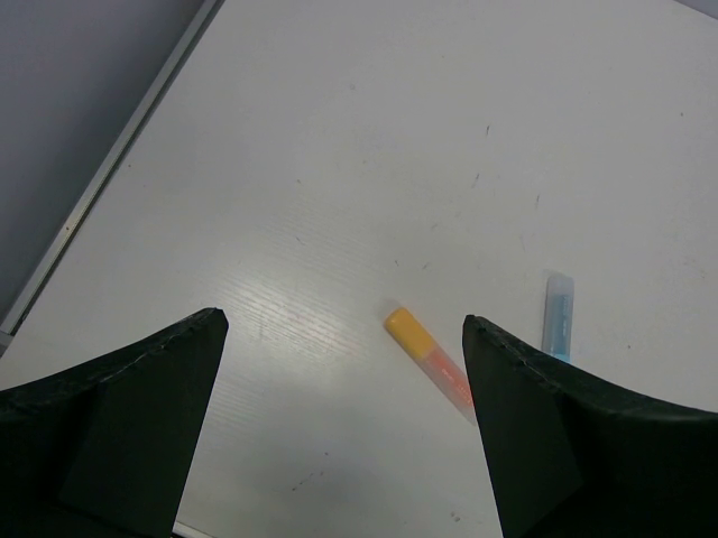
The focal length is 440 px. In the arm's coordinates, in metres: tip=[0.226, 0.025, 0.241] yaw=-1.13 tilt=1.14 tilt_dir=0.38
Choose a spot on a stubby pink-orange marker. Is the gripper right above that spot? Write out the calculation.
Stubby pink-orange marker: at (402, 325)
Going straight down, the gripper lands at: (317, 360)
Gap right in the picture ≈ 0.069 m
Gap up in the picture ≈ 0.028 m
Picture right, in the arm's axes = (cos(yaw), sin(yaw)) = (cos(-1.13), sin(-1.13)) = (0.427, -0.904)
Picture up, in the arm's axes = (-sin(yaw), cos(yaw)) = (0.904, 0.427)
Move = gap right × picture right + gap up × picture up = 0.069 × (0.427, -0.904) + 0.028 × (0.904, 0.427) = (0.055, -0.050) m
Target = tip + move = (0.226, 0.025) + (0.055, -0.050) = (0.281, -0.025) m
Length of the move = √(0.055² + (-0.050)²) = 0.074 m
Lined up (within 0.02 m)? 0.074 ≥ 0.02, so no
